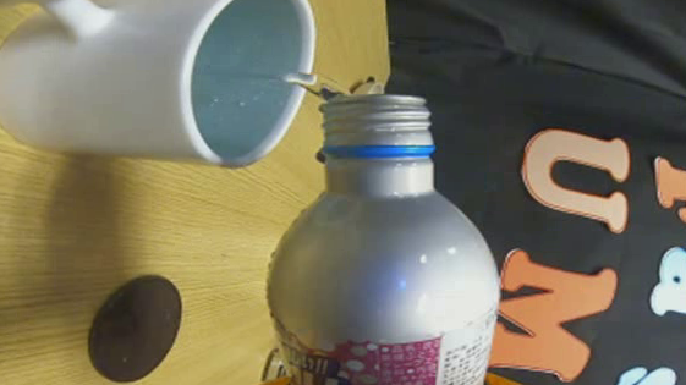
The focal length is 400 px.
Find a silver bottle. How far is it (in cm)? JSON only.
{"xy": [382, 270], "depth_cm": 8.8}
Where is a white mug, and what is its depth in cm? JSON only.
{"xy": [133, 75], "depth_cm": 6.8}
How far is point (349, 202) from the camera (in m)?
0.10
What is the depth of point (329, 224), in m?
0.10
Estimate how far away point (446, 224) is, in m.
0.10
